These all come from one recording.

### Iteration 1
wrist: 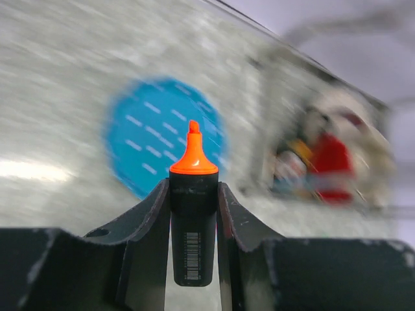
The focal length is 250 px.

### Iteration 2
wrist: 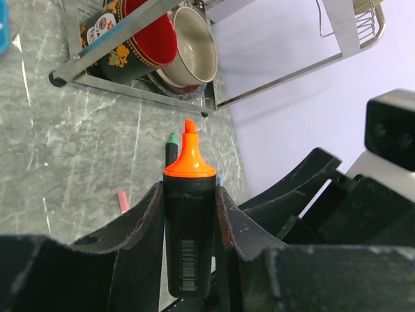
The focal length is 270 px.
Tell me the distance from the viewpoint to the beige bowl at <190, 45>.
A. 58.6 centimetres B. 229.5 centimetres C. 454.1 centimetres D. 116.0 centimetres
A.

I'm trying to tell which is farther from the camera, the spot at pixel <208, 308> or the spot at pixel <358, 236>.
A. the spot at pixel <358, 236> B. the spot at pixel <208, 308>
B.

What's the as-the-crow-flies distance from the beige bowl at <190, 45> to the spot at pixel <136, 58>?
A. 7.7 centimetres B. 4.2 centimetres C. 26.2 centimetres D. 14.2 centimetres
C.

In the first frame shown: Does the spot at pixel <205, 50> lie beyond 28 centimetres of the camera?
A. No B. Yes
B.

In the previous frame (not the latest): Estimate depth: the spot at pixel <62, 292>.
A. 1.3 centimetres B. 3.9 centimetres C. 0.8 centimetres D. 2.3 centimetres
B.

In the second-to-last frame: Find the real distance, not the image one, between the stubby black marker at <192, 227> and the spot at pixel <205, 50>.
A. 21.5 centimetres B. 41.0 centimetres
B.

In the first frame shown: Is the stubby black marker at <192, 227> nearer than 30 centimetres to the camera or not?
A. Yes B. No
A.

